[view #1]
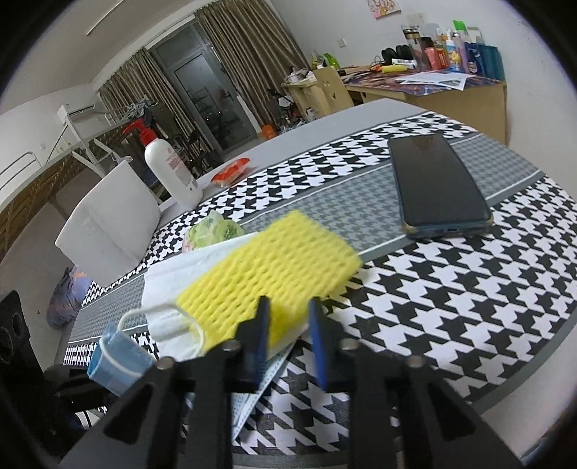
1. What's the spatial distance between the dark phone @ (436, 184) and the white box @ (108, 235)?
0.440 m
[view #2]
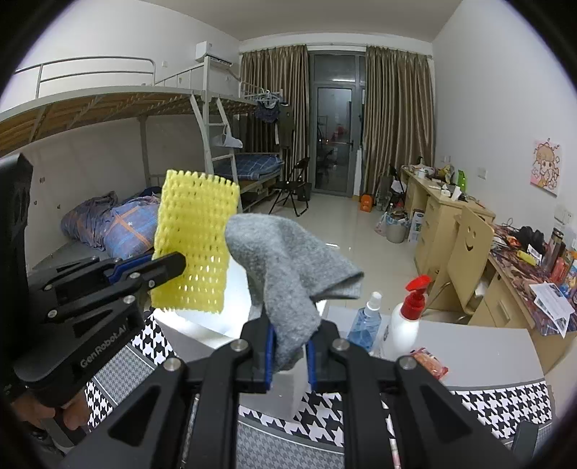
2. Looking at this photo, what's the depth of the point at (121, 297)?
0.097 m
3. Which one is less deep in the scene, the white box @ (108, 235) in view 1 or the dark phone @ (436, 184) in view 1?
the dark phone
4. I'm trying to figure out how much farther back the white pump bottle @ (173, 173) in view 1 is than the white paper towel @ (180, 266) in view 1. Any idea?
0.151 m
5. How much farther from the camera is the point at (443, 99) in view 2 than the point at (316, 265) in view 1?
1.915 m
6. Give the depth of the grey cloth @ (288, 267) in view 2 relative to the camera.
0.096 m
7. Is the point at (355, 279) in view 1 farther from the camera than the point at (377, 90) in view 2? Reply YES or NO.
NO
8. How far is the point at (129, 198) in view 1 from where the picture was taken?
0.344 m
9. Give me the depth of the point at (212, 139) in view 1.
3.468 m
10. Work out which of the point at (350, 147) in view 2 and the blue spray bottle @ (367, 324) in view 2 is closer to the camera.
the blue spray bottle @ (367, 324) in view 2
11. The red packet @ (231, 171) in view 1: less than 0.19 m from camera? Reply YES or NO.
NO
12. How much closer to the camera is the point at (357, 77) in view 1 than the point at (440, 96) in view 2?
1.368 m
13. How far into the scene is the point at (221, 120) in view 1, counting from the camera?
3.290 m
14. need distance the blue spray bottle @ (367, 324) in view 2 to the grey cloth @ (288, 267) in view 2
0.268 m
